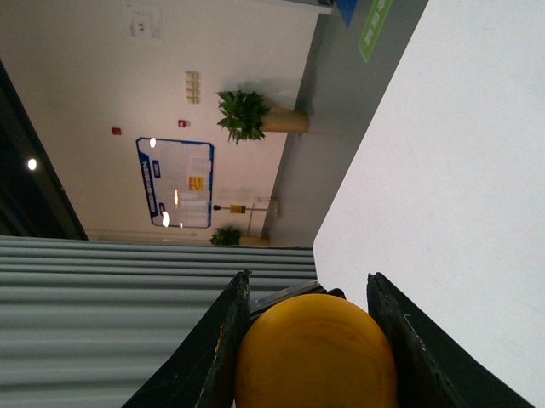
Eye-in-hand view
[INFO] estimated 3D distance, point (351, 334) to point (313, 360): 0.4 in.
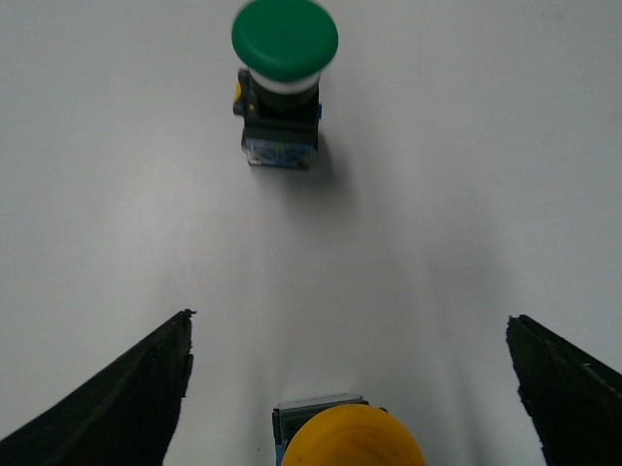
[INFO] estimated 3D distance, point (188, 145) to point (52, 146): 2.6 in.
